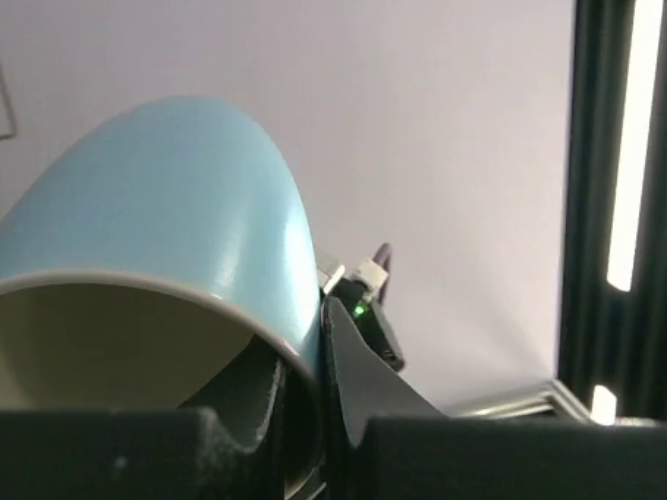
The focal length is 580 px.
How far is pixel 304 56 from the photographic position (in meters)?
0.71

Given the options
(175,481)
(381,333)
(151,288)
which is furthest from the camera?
(381,333)

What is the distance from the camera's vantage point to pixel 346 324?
0.12 m

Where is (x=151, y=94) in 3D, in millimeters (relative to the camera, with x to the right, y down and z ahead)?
(-217, -185, 675)

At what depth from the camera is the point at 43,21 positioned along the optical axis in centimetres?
61.8

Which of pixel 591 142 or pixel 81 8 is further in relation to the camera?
pixel 591 142

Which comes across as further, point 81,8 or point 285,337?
point 81,8

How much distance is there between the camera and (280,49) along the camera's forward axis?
69.5cm

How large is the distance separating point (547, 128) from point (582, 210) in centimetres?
265.0

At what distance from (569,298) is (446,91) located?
9.916 feet

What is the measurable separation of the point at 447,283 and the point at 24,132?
0.61 metres

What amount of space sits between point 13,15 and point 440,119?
53.1 cm

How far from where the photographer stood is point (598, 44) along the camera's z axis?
302.5 centimetres

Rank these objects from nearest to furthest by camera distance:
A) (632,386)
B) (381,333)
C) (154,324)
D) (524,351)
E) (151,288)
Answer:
(151,288)
(154,324)
(381,333)
(524,351)
(632,386)

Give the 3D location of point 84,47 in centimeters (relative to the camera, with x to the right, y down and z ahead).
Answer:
(-28.4, -23.0, 63.8)

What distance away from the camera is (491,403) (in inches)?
38.63

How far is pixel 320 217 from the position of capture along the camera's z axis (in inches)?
31.07

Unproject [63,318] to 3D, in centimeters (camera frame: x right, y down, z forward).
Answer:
(-6.8, 1.7, 14.3)

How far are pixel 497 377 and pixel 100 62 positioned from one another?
771 millimetres

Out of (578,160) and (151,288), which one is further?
(578,160)

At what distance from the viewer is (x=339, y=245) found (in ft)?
2.66

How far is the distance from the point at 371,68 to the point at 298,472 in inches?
26.79

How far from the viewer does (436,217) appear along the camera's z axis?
83.9 centimetres
